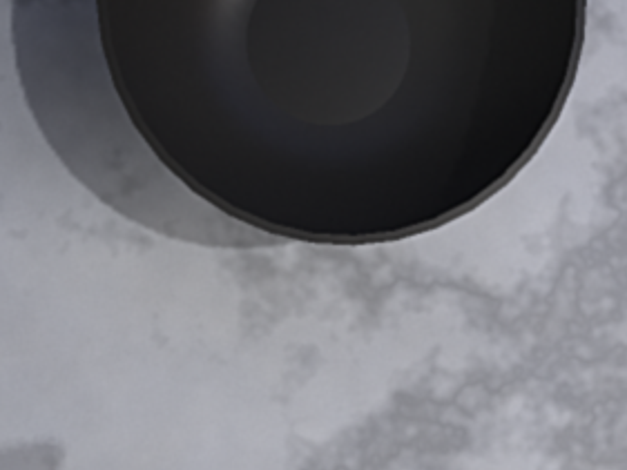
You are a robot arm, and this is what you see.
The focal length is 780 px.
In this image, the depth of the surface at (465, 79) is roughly 28.2 centimetres.
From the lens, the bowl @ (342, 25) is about 28.7 centimetres away.
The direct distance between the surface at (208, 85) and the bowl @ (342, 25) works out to 5.4 centimetres.
